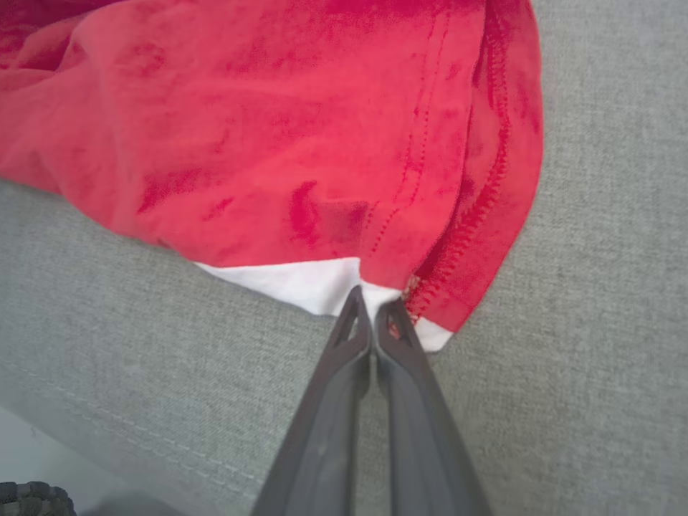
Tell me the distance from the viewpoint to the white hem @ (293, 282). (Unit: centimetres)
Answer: 11.4 centimetres
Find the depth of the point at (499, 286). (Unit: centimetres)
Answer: 9.8 centimetres
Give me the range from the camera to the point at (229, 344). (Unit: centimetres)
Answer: 12.0 centimetres
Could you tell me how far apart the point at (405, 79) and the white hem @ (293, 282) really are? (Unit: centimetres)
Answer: 7.9 centimetres
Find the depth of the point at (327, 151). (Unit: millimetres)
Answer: 124 millimetres
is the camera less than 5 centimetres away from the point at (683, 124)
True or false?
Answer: false
